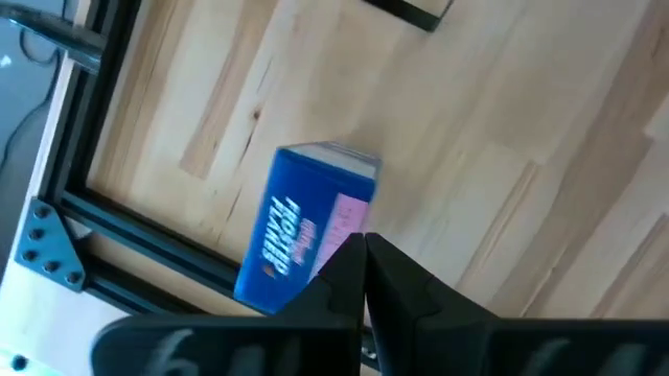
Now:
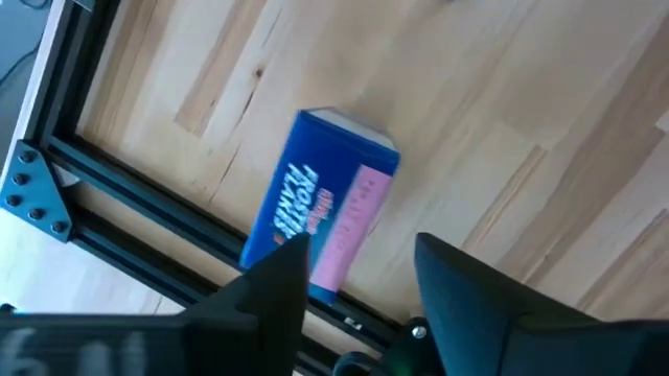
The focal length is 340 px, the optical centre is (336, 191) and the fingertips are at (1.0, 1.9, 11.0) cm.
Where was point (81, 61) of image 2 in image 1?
[88, 119]
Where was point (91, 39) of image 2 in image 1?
[97, 98]
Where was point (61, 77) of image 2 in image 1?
[71, 136]
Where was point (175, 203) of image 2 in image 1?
[183, 245]
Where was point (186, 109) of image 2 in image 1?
[189, 154]
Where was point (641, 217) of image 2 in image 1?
[642, 223]
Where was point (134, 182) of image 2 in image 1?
[143, 228]
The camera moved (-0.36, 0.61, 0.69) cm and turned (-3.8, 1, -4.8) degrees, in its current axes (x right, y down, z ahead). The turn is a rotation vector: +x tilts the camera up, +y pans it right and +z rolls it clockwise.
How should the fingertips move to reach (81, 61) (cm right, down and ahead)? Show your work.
Same point in image 1: (88, 119)
Lens distortion: small, but the point shifts too little to triangulate reliably
Depth by eye: about 24.0 cm
Right of the camera: about -18.4 cm
Down from the camera: about -9.4 cm
Offset = (right, down, depth) - fingertips = (-18.4, -9.4, 24.0) - (1.0, 1.9, 11.0) = (-19.4, -11.3, 13.0) cm
Between the fingers? no
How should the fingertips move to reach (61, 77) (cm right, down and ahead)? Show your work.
Same point in image 1: (71, 136)
Lens distortion: small
With the camera's turn undone = (71, 136) rotated by (3.8, -1, 4.8) degrees = (64, 89)
Parallax in y = 89 - 77 = 12 px
Pixels from centre = 89 - 191 = -102 px
Depth = (focal length * move down - pixels from centre * move ahead) / parallax = (340 * 0.61 - (-102) * 0.69) / 12 = (207.4 - (-70.38)) / 12 = 277.78 / 12 = 23.1 cm
Right of the camera: about -19.0 cm
Down from the camera: about -7.8 cm
Offset = (right, down, depth) - fingertips = (-19.0, -7.8, 23.1) - (1.0, 1.9, 11.0) = (-20.0, -9.7, 12.1) cm
Between the fingers? no
